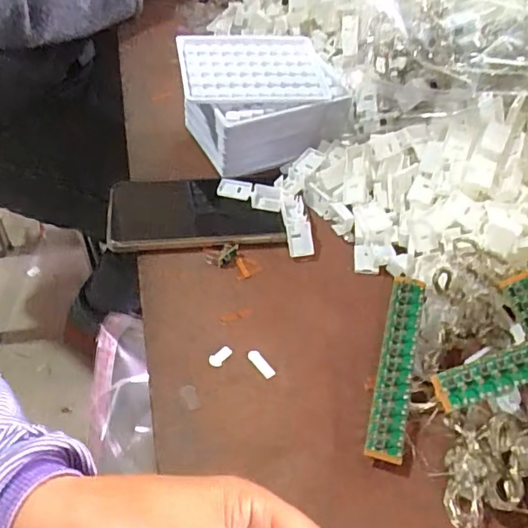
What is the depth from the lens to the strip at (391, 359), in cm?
34.9
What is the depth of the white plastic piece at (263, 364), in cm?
36.8
